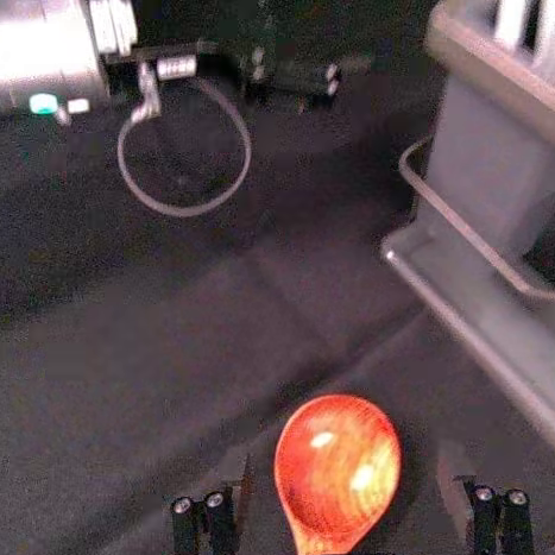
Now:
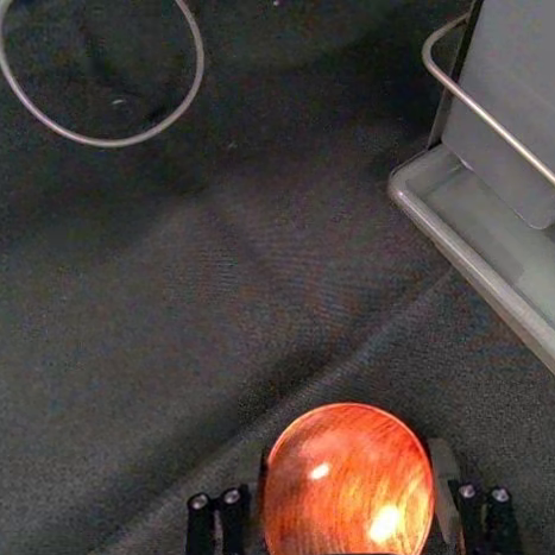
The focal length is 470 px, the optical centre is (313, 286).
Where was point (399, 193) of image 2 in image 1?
[388, 253]
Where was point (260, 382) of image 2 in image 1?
[281, 387]
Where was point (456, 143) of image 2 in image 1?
[428, 219]
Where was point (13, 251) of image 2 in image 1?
[102, 287]
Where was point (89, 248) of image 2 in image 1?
[158, 287]
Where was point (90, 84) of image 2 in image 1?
[162, 168]
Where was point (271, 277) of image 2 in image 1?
[291, 312]
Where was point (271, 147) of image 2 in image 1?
[294, 217]
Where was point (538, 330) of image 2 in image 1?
[487, 354]
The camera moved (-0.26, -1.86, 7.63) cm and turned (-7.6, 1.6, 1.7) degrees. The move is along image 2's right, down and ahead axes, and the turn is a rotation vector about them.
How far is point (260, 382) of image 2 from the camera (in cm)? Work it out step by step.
Match in image 1: (281, 387)
Lens distortion: small
With the camera's turn undone = (281, 387) rotated by (7.6, -1.6, -1.7) degrees = (271, 324)
Parallax in y = 324 − 382 = -58 px
Pixels from centre = 324 − 286 = 38 px
Depth = (focal length × move down − pixels from centre × move ahead) ÷ parallax = (470 × (-1.86) − 38 × 7.63) ÷ (-58) = (-874.2 − 289.94) ÷ (-58) = -1164.14 ÷ (-58) = 20.1 cm
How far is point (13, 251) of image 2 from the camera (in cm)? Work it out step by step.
Match in image 1: (102, 287)
Lens distortion: small
With the camera's turn undone = (102, 287) rotated by (7.6, -1.6, -1.7) degrees = (83, 231)
Parallax in x = 83 − 13 = 70 px
Pixels from centre = 83 − 313 = -230 px
Depth = (focal length × move right − pixels from centre × move ahead) ÷ parallax = (470 × (-0.26) − (-230) × 7.63) ÷ 70 = (-122.2 − (-1754.9)) ÷ 70 = 1632.7 ÷ 70 = 23.3 cm
